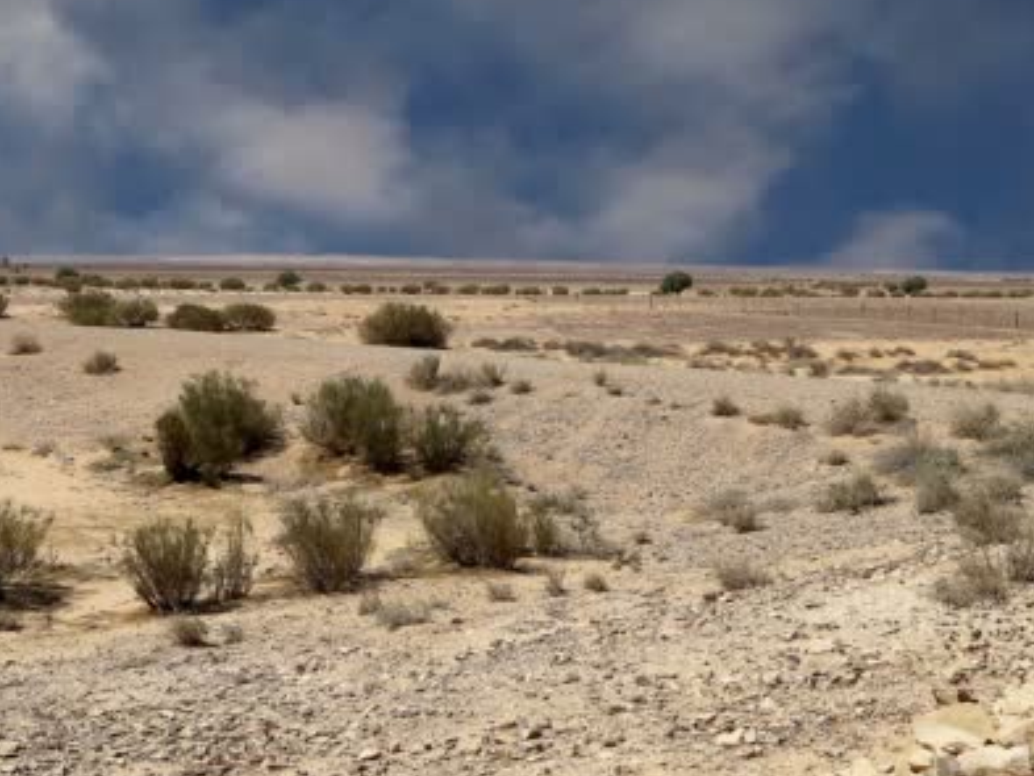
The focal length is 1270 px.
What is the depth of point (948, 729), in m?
5.859
